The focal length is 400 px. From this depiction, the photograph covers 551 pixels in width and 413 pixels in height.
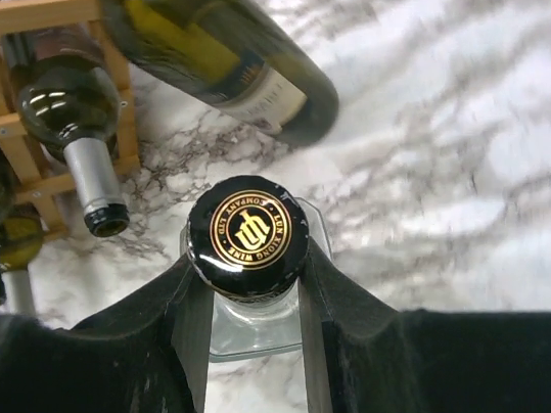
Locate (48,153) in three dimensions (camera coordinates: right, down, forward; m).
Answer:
(-0.252, -0.059, 0.441)

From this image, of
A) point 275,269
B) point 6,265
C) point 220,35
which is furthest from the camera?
point 6,265

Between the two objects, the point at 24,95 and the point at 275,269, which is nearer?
the point at 275,269

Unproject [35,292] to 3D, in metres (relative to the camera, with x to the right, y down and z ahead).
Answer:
(-0.334, 0.120, 0.557)

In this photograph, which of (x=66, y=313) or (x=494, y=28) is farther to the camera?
(x=66, y=313)

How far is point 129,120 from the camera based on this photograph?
41.5 centimetres

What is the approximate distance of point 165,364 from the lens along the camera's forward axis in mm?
83

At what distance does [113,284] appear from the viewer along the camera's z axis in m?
0.48

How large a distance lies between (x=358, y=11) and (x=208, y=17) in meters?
0.21

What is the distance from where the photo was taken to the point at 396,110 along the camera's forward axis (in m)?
0.34

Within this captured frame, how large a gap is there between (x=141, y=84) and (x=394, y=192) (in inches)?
13.87

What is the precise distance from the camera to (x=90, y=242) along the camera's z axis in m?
0.51

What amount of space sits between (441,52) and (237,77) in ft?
0.60

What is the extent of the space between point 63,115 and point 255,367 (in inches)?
10.47

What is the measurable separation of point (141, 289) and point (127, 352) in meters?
0.04

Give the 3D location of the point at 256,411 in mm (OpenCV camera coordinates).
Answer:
(-17, 184, 363)

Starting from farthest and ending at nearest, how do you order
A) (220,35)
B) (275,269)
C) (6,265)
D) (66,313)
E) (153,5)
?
(66,313) > (6,265) > (220,35) > (153,5) > (275,269)

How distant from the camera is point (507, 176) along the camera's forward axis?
0.29 meters

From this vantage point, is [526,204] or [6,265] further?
[6,265]

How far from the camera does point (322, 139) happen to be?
36.6cm

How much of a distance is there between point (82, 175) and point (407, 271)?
0.820 ft

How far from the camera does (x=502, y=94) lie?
0.30m

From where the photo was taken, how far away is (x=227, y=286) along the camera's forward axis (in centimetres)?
9.0
